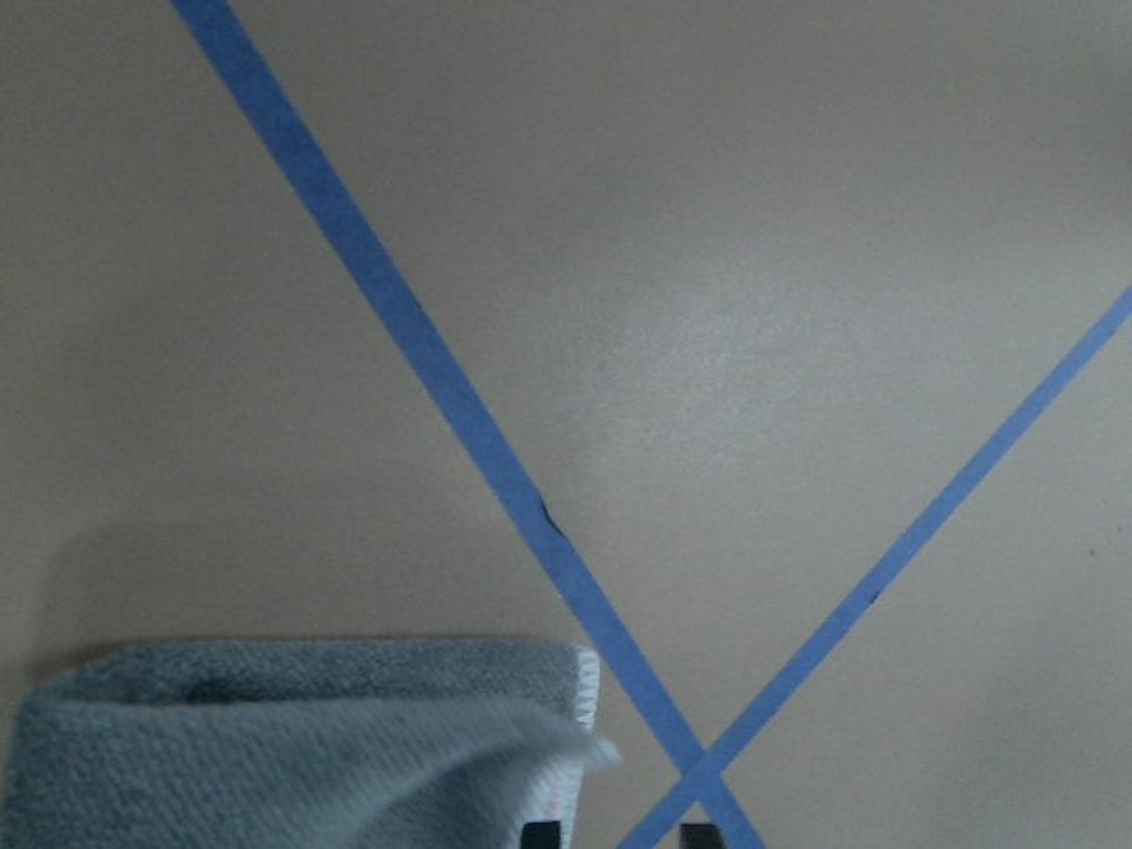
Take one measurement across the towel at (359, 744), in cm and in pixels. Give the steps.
Physical span ~ 13.7 cm
Edge pixels: (13, 744), (607, 744)
Span in pixels = 607 - 13 = 594 px
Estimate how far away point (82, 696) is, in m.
0.17
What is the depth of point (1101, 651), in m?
0.34
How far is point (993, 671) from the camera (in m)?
0.30
